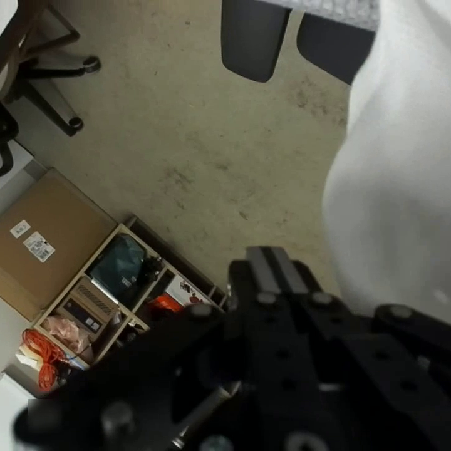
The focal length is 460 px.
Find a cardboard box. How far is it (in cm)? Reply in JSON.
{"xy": [30, 252], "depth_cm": 221.9}
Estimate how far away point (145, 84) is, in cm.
171.5
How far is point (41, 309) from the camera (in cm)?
216.3
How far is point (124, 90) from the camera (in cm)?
179.3
